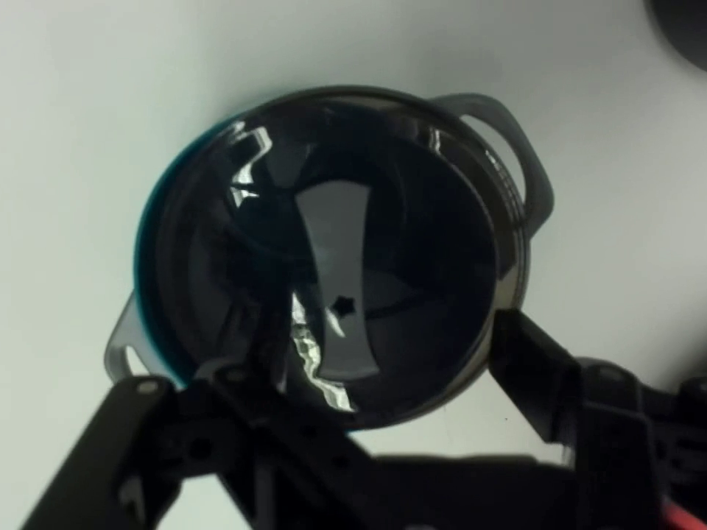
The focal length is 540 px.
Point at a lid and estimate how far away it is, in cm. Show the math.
Pixel: (322, 256)
Edges: (152, 200), (501, 294)
Size in pixels = sqrt((501 - 152)**2 + (294 - 200)**2) = 361 px
Real size ~ 10.7 cm
Depth = focal length * real size / size in pixels = 540 * 10.7 / 361 = 16.0 cm
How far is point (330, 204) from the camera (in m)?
0.15
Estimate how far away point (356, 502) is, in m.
0.08
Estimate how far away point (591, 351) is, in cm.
26.8
